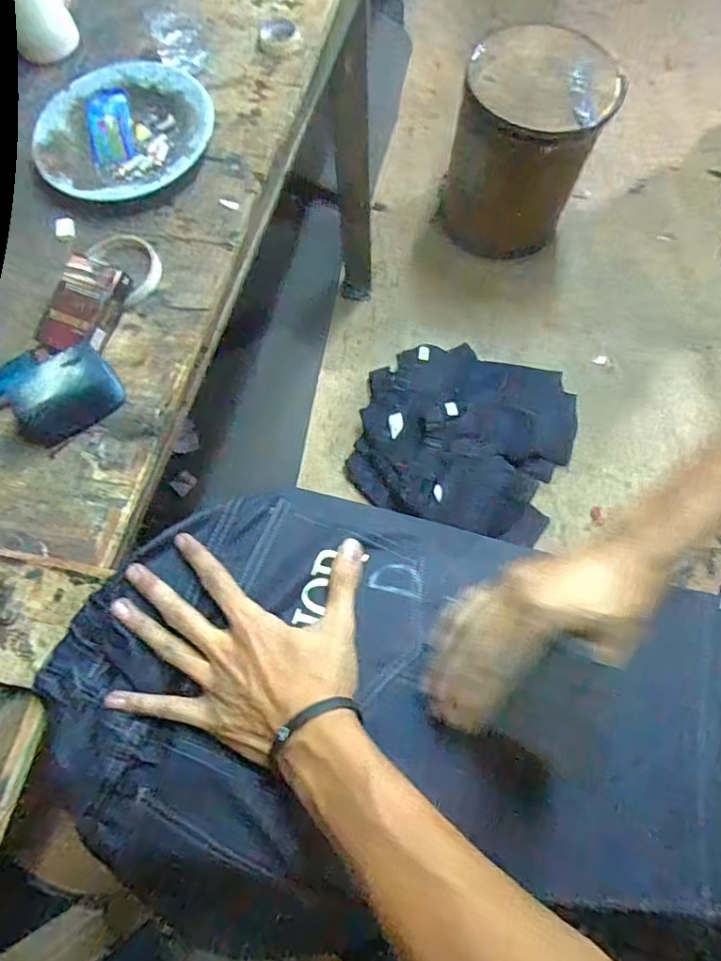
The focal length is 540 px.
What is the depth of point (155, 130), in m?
0.597
